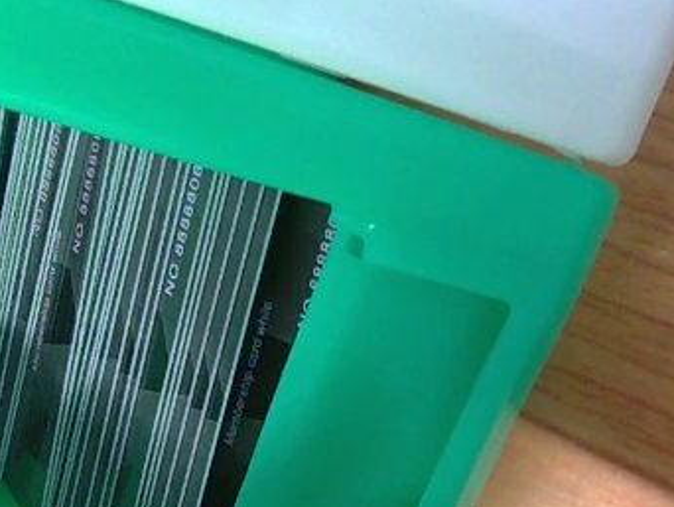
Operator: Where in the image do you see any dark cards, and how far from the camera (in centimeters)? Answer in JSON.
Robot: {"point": [115, 334], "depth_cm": 14.3}
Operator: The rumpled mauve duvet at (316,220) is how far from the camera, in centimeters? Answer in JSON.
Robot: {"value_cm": null}
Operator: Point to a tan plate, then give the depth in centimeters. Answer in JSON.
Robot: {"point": null, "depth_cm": null}
